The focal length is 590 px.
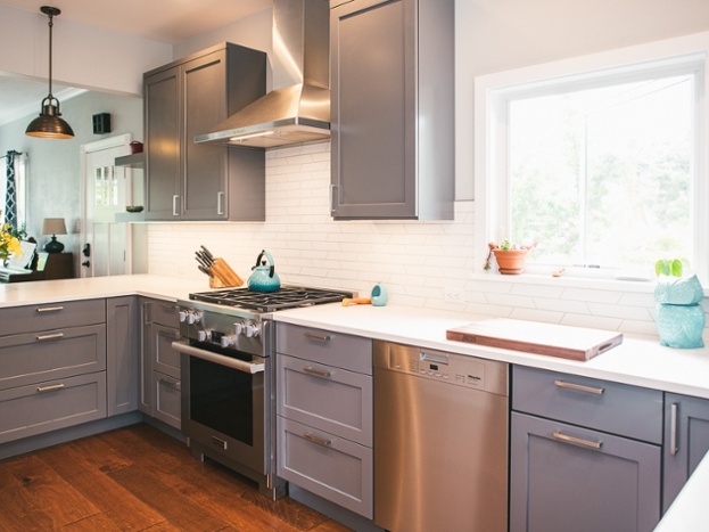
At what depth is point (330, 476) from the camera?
2680 mm

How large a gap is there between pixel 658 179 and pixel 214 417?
2.44m

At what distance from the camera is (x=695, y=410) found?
1678 millimetres

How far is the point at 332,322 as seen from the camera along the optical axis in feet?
8.62

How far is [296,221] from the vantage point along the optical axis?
3753 millimetres

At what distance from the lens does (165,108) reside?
4177mm

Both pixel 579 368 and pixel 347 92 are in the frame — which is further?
pixel 347 92

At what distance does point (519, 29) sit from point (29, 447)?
354 centimetres

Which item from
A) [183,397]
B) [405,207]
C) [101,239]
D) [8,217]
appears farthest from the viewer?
[8,217]

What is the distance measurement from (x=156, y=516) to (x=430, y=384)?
4.85 feet

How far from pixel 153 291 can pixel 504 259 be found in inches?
88.7

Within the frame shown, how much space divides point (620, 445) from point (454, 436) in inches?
23.9

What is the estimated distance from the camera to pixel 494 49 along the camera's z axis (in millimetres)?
2776

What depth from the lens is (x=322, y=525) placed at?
8.87 ft

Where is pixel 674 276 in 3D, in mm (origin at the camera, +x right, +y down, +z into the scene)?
(1211, 39, 2271)

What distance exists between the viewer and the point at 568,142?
2.72m

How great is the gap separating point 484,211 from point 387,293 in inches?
27.4

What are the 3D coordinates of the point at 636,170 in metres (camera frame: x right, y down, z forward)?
(1.19, -0.40, 2.52)

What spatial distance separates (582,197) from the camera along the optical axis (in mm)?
2689

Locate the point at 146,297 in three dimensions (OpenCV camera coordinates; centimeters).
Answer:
(-135, 21, 380)

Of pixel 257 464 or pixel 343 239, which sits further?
pixel 343 239

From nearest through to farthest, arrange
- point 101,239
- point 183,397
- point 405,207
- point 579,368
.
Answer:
point 579,368
point 405,207
point 183,397
point 101,239

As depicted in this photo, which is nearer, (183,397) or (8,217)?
(183,397)
